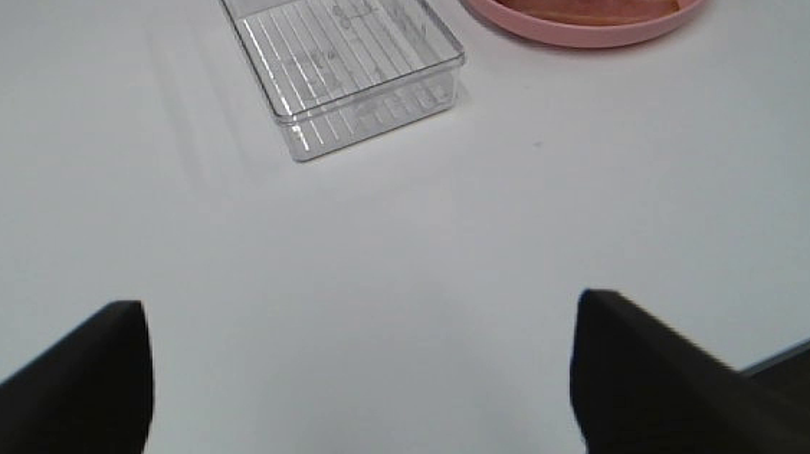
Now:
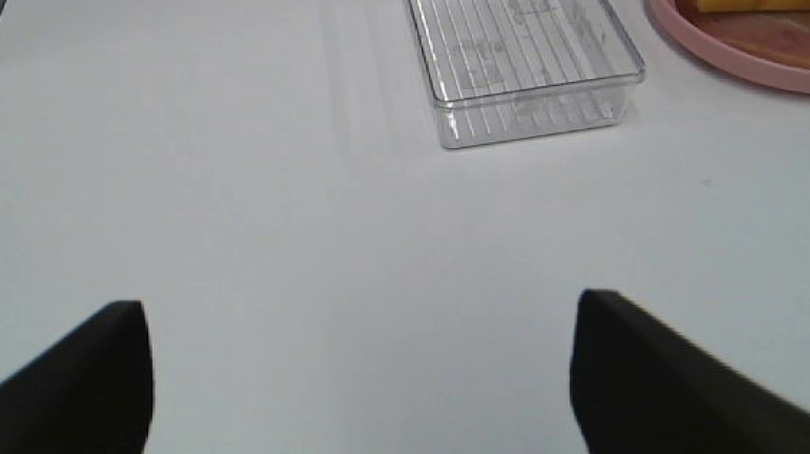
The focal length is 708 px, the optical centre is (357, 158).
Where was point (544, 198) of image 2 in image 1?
[399, 190]
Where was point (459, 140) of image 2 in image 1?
[309, 150]
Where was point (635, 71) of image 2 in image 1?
[456, 55]
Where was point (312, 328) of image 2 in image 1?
[196, 371]
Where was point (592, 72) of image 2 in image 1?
[420, 62]
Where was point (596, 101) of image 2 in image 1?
[429, 89]
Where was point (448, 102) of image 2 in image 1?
[292, 116]
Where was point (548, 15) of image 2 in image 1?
[372, 16]
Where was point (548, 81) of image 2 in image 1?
[383, 78]
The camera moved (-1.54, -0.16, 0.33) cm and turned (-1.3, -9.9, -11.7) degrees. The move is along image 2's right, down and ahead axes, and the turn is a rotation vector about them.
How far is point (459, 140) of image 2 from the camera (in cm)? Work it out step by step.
In image 1: (309, 150)
Lens distortion: small
With the camera's turn undone = (309, 150) rotated by (1.3, 9.9, 11.7) degrees = (435, 137)
Disparity in x = 435 - 459 = -24 px
Pixels from centre = 435 - 357 = 78 px
Depth = (focal length * move right - pixels from centre * move ahead) / disparity = (708 * (-1.54) - 78 * 0.33) / (-24) = (-1090.32 - 25.74) / (-24) = -1116.06 / (-24) = 46.5 cm
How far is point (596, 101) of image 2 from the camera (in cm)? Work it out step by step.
In image 1: (429, 89)
Lens distortion: small
With the camera's turn undone = (429, 89) rotated by (1.3, 9.9, 11.7) degrees = (570, 100)
Disparity in x = 570 - 596 = -26 px
Pixels from centre = 570 - 357 = 213 px
Depth = (focal length * move right - pixels from centre * move ahead) / disparity = (708 * (-1.54) - 213 * 0.33) / (-26) = (-1090.32 - 70.29) / (-26) = -1160.61 / (-26) = 44.6 cm
